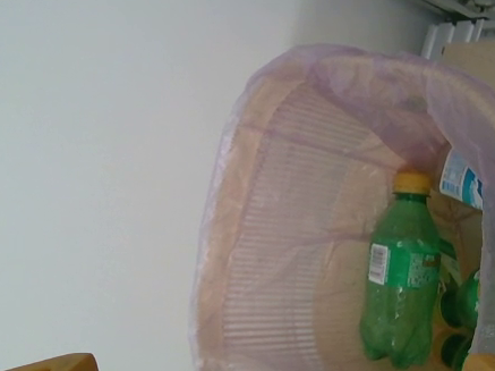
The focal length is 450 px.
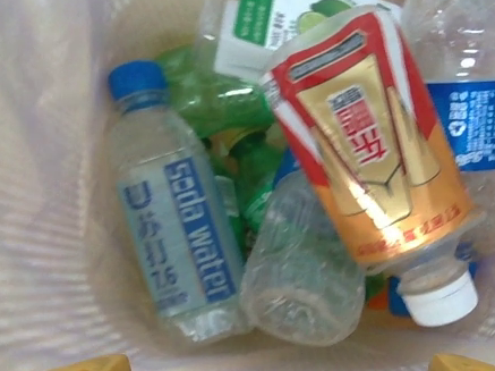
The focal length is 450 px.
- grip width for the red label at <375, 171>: 0.056 meters
